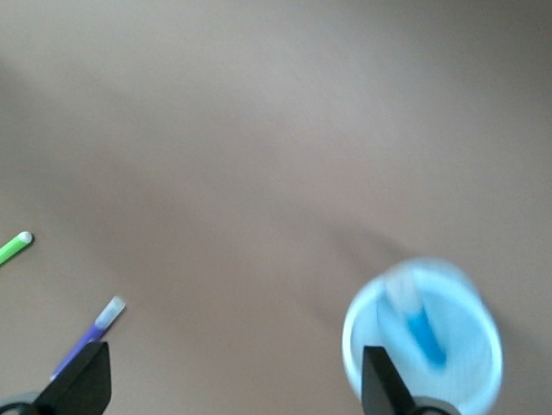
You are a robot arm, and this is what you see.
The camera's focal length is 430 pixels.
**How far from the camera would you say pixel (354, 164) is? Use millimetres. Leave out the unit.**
359

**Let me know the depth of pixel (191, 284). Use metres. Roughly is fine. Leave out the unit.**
0.42

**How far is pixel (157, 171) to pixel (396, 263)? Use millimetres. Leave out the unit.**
247

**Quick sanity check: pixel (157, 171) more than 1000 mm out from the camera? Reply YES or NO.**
NO

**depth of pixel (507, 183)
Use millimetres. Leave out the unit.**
317

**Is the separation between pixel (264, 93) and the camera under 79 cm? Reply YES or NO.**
YES

